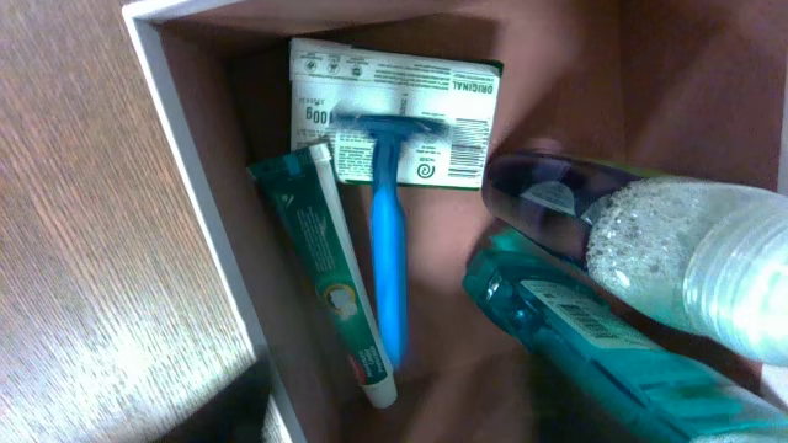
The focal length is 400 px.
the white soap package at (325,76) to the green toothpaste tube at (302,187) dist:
4 cm
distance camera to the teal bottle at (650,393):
10 cm
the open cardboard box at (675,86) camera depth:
17 cm
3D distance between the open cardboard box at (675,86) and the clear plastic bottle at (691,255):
10 cm
